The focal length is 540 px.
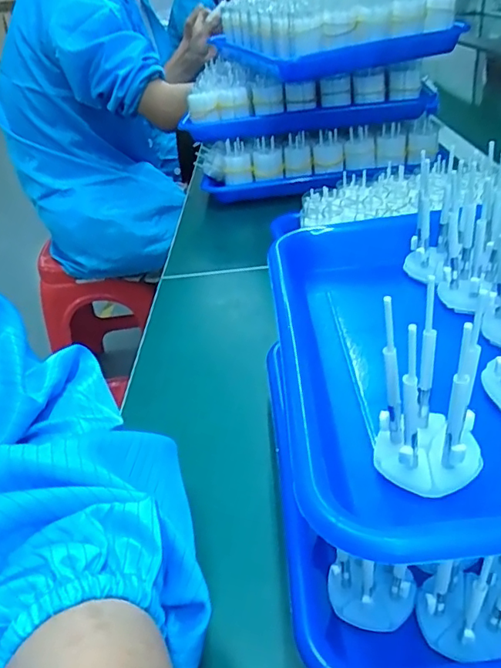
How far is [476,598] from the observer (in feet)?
0.674

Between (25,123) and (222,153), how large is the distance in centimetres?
63.1

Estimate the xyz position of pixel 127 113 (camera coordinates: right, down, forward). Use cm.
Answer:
(-25.1, -45.0, 110.1)

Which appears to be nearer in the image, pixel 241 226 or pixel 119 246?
pixel 241 226

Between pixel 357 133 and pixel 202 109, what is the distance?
21.1cm

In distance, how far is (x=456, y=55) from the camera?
2354 millimetres

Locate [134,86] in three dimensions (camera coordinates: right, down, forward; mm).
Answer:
(-224, -479, 1041)

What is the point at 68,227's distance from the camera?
3.993 feet

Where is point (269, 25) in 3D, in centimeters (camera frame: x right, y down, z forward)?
(2.3, -37.4, 65.4)

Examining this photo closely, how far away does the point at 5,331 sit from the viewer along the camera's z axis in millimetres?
273

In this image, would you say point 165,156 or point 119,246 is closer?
point 119,246

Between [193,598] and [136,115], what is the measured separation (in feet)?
3.507

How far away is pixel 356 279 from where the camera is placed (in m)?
0.352

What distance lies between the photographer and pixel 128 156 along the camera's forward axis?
1.301m

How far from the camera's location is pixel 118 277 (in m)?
1.293

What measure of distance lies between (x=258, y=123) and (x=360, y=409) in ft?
1.778

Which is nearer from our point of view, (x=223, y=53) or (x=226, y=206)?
(x=226, y=206)

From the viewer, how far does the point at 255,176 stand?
2.388 ft

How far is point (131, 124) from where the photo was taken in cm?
113.1

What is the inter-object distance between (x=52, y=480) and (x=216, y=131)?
0.607m

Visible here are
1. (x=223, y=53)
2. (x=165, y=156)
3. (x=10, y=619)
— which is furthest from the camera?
(x=165, y=156)

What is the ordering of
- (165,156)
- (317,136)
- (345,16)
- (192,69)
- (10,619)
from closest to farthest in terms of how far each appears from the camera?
1. (10,619)
2. (345,16)
3. (317,136)
4. (192,69)
5. (165,156)

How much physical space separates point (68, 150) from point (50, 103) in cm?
9.5
